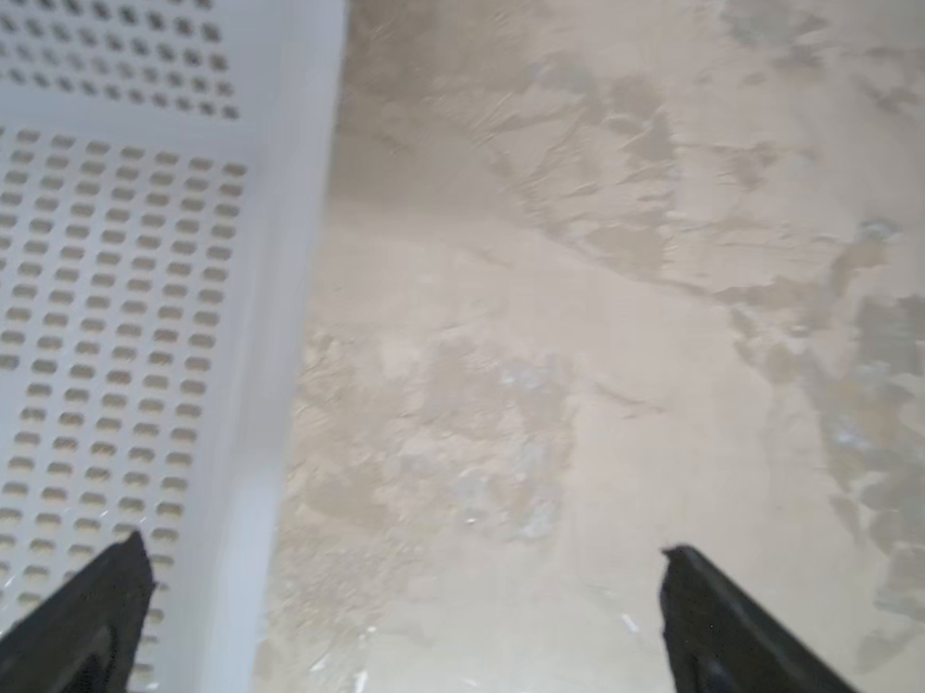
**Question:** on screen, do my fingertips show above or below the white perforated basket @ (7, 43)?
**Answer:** In the photo, the fingertips are below the white perforated basket @ (7, 43).

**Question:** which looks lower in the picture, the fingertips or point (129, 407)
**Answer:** The fingertips are lower in the picture.

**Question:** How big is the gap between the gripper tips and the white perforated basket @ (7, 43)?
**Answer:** Distance is 244 mm.

